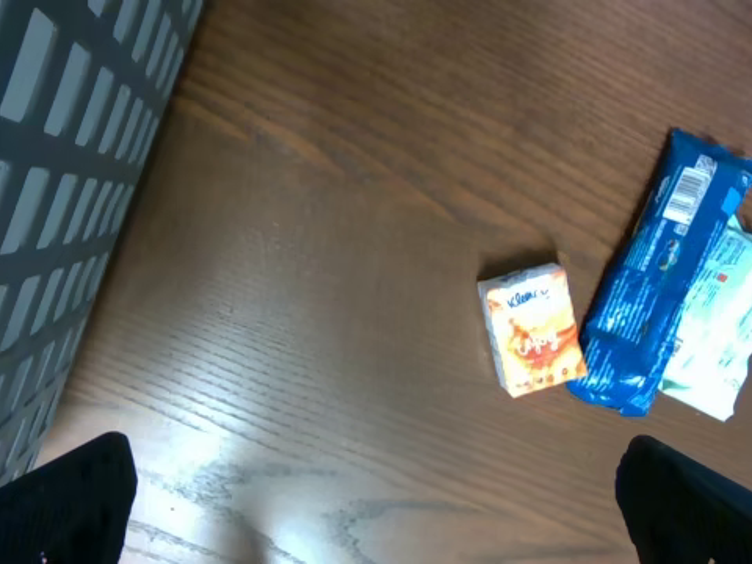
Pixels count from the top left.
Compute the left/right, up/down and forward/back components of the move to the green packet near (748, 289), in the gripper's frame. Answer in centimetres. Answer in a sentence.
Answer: Shift 24.2 cm to the right, 7.4 cm down and 22.0 cm forward.
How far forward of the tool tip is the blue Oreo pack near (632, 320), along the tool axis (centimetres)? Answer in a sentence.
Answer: The gripper's remaining advance to be level with the blue Oreo pack near (632, 320) is 21.5 cm.
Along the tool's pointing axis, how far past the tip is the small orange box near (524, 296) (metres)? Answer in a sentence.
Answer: To be level with the small orange box near (524, 296), the gripper must still advance 0.206 m.
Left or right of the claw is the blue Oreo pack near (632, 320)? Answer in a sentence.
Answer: To bring the tool in line with the blue Oreo pack near (632, 320), nudge it right.
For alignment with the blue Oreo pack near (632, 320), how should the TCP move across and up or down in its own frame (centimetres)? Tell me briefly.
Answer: Go 16.8 cm to the right and 9.4 cm down.
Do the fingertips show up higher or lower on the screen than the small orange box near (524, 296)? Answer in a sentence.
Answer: The fingertips are lower in the photo.
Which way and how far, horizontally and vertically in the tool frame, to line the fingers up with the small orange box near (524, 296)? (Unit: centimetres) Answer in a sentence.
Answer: The gripper should go 9.2 cm to the right and 7.3 cm down.
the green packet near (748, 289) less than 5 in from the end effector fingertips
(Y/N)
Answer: N
